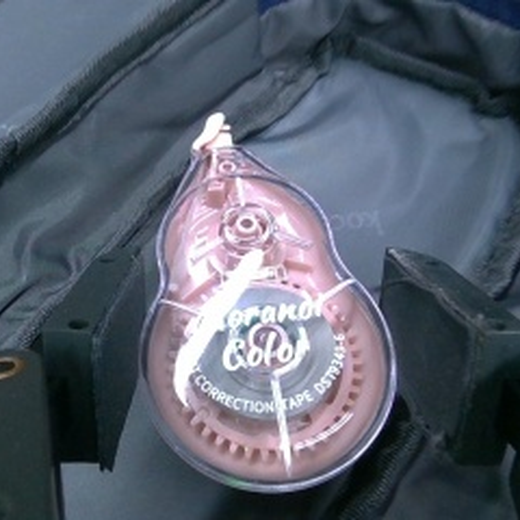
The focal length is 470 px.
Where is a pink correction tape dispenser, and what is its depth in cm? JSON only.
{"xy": [267, 354], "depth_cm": 8.2}
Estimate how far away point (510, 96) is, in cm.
15.9
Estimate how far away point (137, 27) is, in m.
0.136
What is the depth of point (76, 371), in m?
0.071
